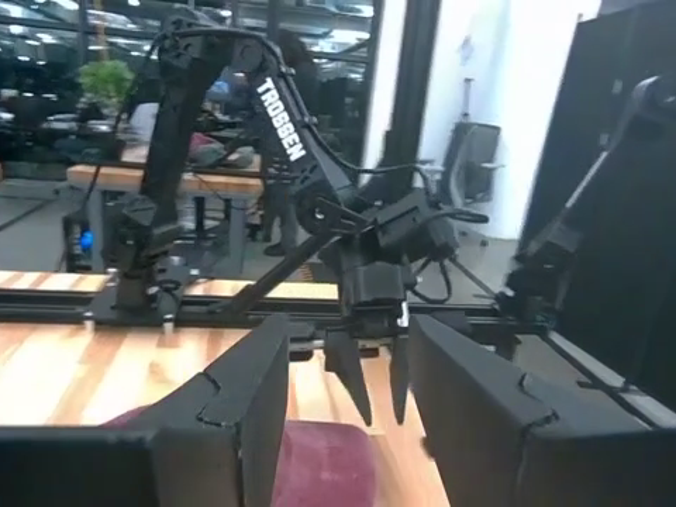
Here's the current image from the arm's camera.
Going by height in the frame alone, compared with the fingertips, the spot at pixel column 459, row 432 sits lower.
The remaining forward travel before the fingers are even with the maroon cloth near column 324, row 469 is 19.5 centimetres.
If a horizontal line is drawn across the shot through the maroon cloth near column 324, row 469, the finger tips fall above it.
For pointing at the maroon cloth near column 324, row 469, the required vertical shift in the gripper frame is down.
